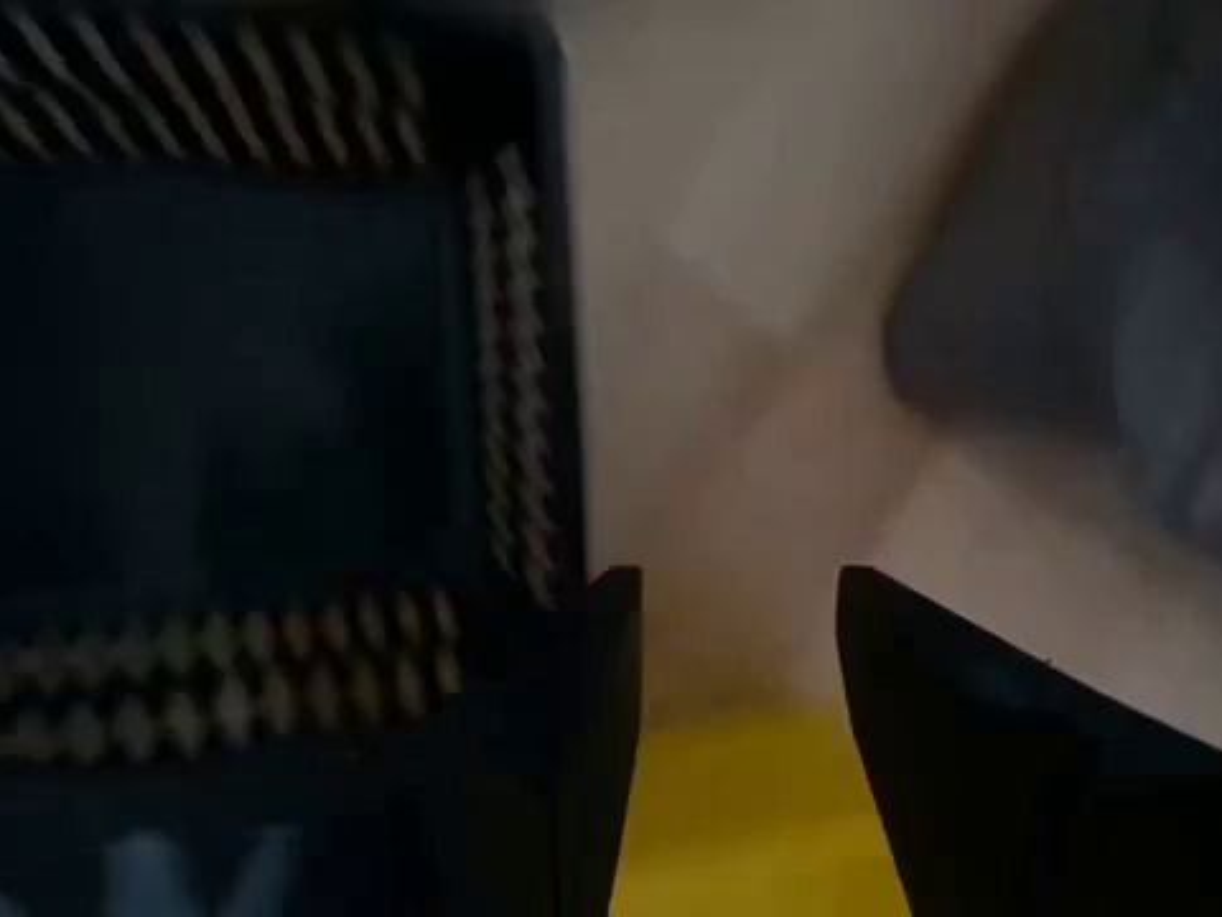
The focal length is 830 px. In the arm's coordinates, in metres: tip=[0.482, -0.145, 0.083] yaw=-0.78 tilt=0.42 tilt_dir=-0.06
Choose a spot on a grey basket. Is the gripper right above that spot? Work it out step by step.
Grey basket: pixel (1179, 332)
Spot straight below the gripper: (604, 525)
Error right in the picture ≈ 0.167 m
Error up in the picture ≈ 0.047 m
Picture right, in the arm's axes = (cos(yaw), sin(yaw)) = (cos(-0.78), sin(-0.78)) = (0.711, -0.703)
Picture up, in the arm's axes = (-sin(yaw), cos(yaw)) = (0.703, 0.711)
Move = error right × picture right + error up × picture up = 0.167 × (0.711, -0.703) + 0.047 × (0.703, 0.711) = (0.152, -0.084) m
Goal = tip + move = (0.482, -0.145) + (0.152, -0.084) = (0.634, -0.229) m
Length of the move = √(0.152² + (-0.084)²) = 0.174 m
Lined up (within 0.02 m)? 0.174 ≥ 0.02, so no
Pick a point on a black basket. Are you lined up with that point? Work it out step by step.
Black basket: pixel (189, 383)
Spot straight below the gripper: (604, 525)
Error right in the picture ≈ -0.082 m
Error up in the picture ≈ 0.032 m
Picture right, in the arm's axes = (cos(yaw), sin(yaw)) = (cos(-0.78), sin(-0.78)) = (0.711, -0.703)
Picture up, in the arm's axes = (-sin(yaw), cos(yaw)) = (0.703, 0.711)
Move = error right × picture right + error up × picture up = -0.082 × (0.711, -0.703) + 0.032 × (0.703, 0.711) = (-0.036, 0.080) m
Goal = tip + move = (0.482, -0.145) + (-0.036, 0.080) = (0.446, -0.065) m
Length of the move = √((-0.036)² + 0.080²) = 0.088 m
Lined up (within 0.02 m)? 0.088 ≥ 0.02, so no
